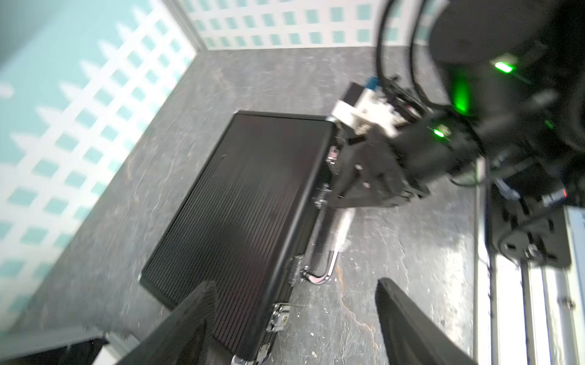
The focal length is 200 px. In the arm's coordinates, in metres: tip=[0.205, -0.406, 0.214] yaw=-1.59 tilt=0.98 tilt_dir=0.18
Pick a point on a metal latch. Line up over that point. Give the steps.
Metal latch: at (281, 312)
Spot straight below the gripper: (338, 291)
Error right in the picture ≈ -0.063 m
Error up in the picture ≈ -0.020 m
Picture right, in the arm's axes = (cos(yaw), sin(yaw)) = (cos(-1.59), sin(-1.59)) = (-0.019, -1.000)
Picture up, in the arm's axes = (-sin(yaw), cos(yaw)) = (1.000, -0.019)
Move = error right × picture right + error up × picture up = -0.063 × (-0.019, -1.000) + (-0.020) × (1.000, -0.019) = (-0.019, 0.063) m
New position = tip + move = (0.205, -0.406) + (-0.019, 0.063) = (0.186, -0.343) m
Distance to move = √((-0.019)² + 0.063²) = 0.066 m
Lined up already (within 0.02 m)? 0.066 ≥ 0.02, so no
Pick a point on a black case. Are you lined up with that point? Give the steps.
Black case: at (234, 238)
Spot straight below the gripper: (338, 291)
Error right in the picture ≈ -0.120 m
Error up in the picture ≈ 0.057 m
Picture right, in the arm's axes = (cos(yaw), sin(yaw)) = (cos(-1.59), sin(-1.59)) = (-0.019, -1.000)
Picture up, in the arm's axes = (-sin(yaw), cos(yaw)) = (1.000, -0.019)
Move = error right × picture right + error up × picture up = -0.120 × (-0.019, -1.000) + 0.057 × (1.000, -0.019) = (0.059, 0.119) m
New position = tip + move = (0.205, -0.406) + (0.059, 0.119) = (0.264, -0.287) m
Distance to move = √(0.059² + 0.119²) = 0.133 m
Lined up (within 0.02 m)? 0.133 ≥ 0.02, so no
